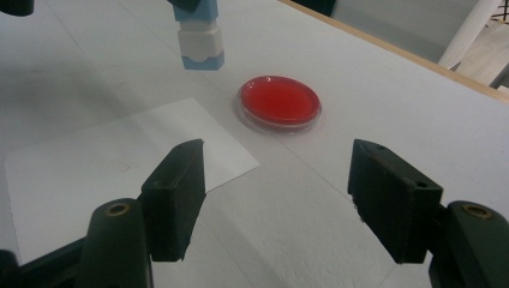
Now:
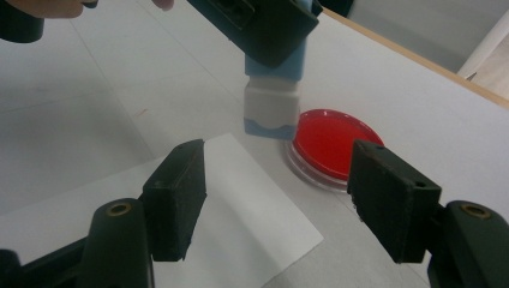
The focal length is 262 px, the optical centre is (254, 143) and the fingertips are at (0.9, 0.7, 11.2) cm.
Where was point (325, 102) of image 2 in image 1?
[272, 71]
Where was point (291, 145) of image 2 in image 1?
[239, 102]
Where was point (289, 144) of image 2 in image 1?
[239, 102]
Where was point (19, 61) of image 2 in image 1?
[15, 47]
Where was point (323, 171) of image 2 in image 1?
[263, 117]
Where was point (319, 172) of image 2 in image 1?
[263, 119]
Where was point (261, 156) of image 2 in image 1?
[216, 112]
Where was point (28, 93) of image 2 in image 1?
[24, 71]
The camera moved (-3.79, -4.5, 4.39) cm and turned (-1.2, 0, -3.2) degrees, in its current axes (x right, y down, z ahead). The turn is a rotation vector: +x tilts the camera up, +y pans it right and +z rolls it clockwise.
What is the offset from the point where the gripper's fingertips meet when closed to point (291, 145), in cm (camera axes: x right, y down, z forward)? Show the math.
Same point in image 1: (239, 102)
Lens distortion: small
Corrected for the turn = (239, 102) rotated by (1.2, 0, 3.2) degrees = (241, 96)
Parallax in x = 241 - 291 = -50 px
Pixels from centre = 241 - 254 = -13 px
Depth = (focal length * move right - pixels from centre * move ahead) / parallax = (262 * (-3.79) - (-13) * 4.39) / (-50) = (-992.98 - (-57.07)) / (-50) = -935.91 / (-50) = 18.7 cm
Right of the camera = (x - centre x) * depth / focal length = (291 - 254) * 18.7 / 262 = 2.6 cm
Down from the camera = (y - centre y) * depth / focal length = (145 - 143) * 18.7 / 262 = 0.1 cm
From the fingertips = (right, down, depth) - fingertips = (2.6, 0.1, 18.7) - (0.9, 0.7, 11.2) = (1.7, -0.6, 7.5) cm
Between the fingers? no
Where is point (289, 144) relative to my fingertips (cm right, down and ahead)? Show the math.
Same point in image 1: (239, 102)
Lens distortion: small
Corrected for the turn = (239, 102) rotated by (1.2, 0, 3.2) degrees = (241, 96)
Parallax in x = 241 - 289 = -48 px
Pixels from centre = 241 - 254 = -13 px
Depth = (focal length * move right - pixels from centre * move ahead) / parallax = (262 * (-3.79) - (-13) * 4.39) / (-48) = (-992.98 - (-57.07)) / (-48) = -935.91 / (-48) = 19.5 cm
Right of the camera = (x - centre x) * depth / focal length = (289 - 254) * 19.5 / 262 = 2.6 cm
Down from the camera = (y - centre y) * depth / focal length = (144 - 143) * 19.5 / 262 = 0.1 cm
From the fingertips = (right, down, depth) - fingertips = (2.6, 0.1, 19.5) - (0.9, 0.7, 11.2) = (1.7, -0.6, 8.3) cm
Between the fingers? no
